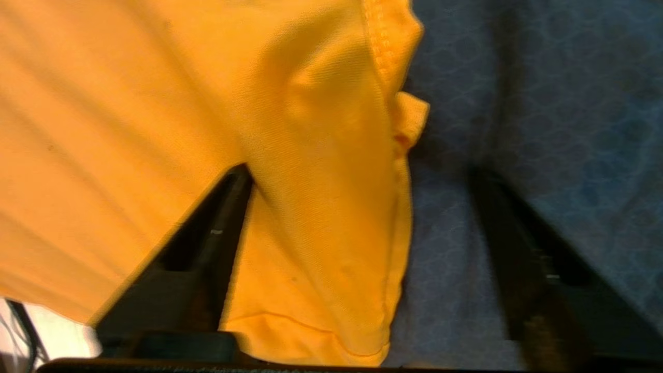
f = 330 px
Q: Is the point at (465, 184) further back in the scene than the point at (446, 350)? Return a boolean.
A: false
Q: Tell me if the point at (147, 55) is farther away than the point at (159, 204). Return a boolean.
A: false
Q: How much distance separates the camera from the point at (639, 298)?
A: 4.6 in
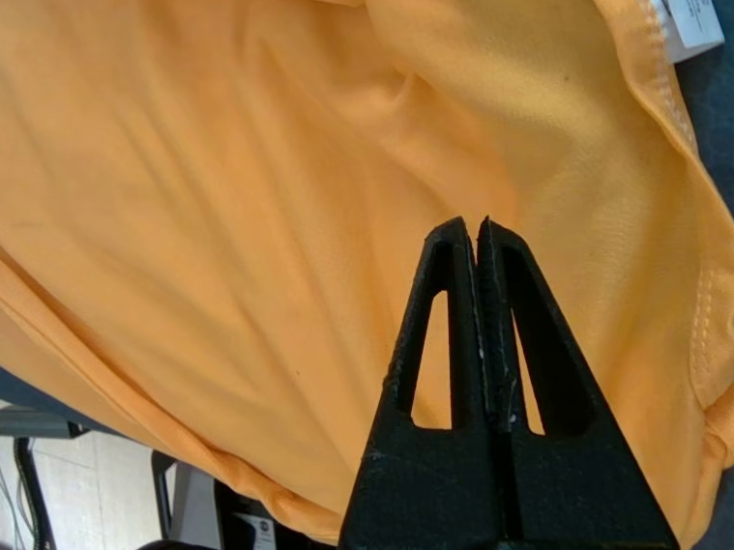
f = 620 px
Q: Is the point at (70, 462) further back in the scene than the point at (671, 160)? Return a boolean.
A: true
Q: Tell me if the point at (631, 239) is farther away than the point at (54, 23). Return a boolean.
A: false
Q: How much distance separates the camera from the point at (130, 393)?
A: 11.6 in
